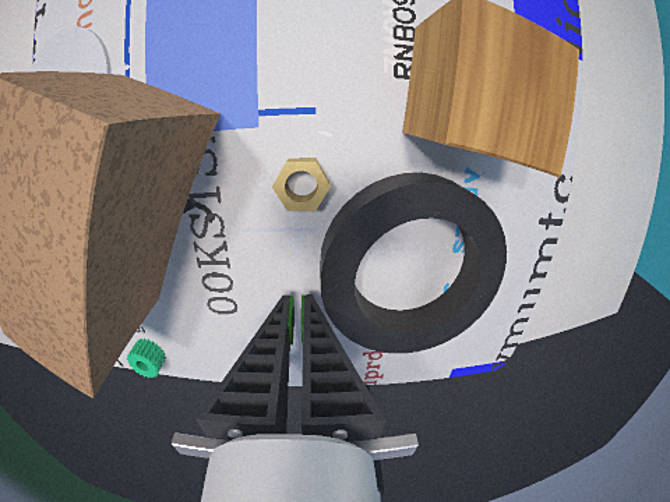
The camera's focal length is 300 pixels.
How much up or down, in gripper terms, separates the jaws' aim from the box at pixel (81, 209)? Measure in centimeters. Tell me briefly.
Answer: Moving 9.1 centimeters up aligns it.
Camera frame question: should the TCP go up or down to point at the roll of tape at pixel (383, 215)? Tell me briefly.
Answer: Head up to aim at the roll of tape.
does the tool need to go right to center on the spot at pixel (85, 66)
True or false?
Answer: False.
How far are you from the nut? Measure from the fingertips. Measure in centimeters. Tell me briefly.
Answer: Around 6.5 centimeters to the nut.
Which direction, left or right, aligns the end effector with the cube at pixel (492, 85)? Tell me briefly.
Answer: I'm going with right.
Measure the gap from the fingertips to the gear. Measure in centimeters. Tell me briefly.
Answer: The gear is 13.7 centimeters away.
To point the jaws dead-on at the spot at pixel (184, 35), how much should they move horizontally and vertically in the gripper frame? Measure in centimeters. Tell me briefly.
Answer: Just 6.0 centimeters to the left and 16.0 centimeters up.
Give the horizontal offset in the image from the fingertips to the box at pixel (81, 209). Measure in centimeters. Tell me briefly.
Answer: 5.7 centimeters to the left, more or less.
